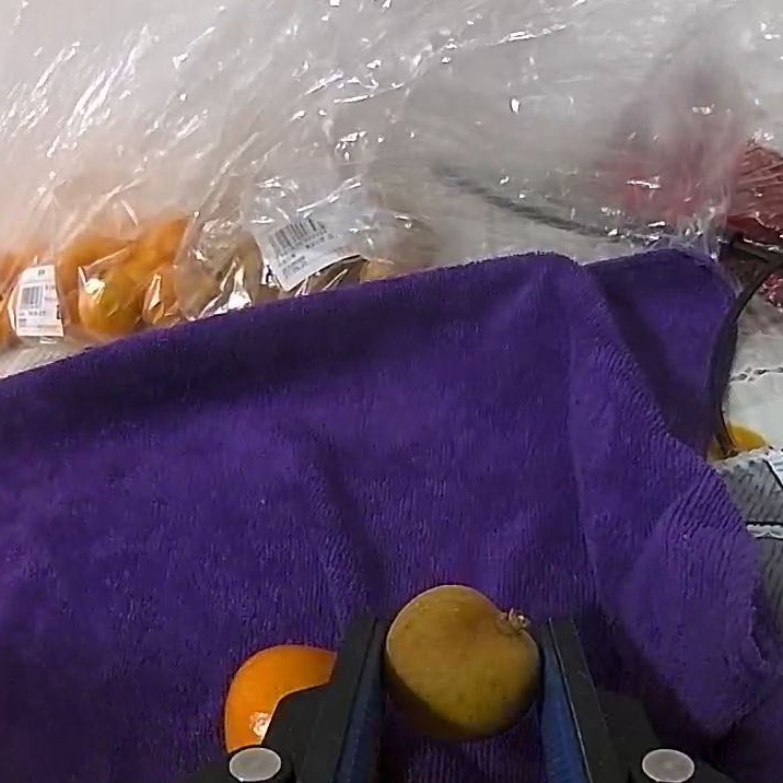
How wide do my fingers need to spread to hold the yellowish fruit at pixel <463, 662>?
1.0 inches
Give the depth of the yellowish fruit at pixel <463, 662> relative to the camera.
4.1 inches
